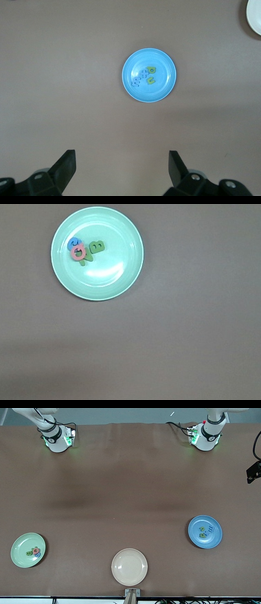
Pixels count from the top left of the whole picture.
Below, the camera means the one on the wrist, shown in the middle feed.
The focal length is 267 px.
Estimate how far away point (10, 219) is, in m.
0.58
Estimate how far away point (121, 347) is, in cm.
60.5
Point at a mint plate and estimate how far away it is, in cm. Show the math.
Location: (112, 280)
Edges: (97, 206), (97, 301)
Span in pixels = 301 - 206 = 95 px
Physical span ≈ 20.0 cm
Depth = focal length · physical span / span in pixels = 267 · 20.0 / 95 = 56.2 cm
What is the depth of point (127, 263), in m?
0.58
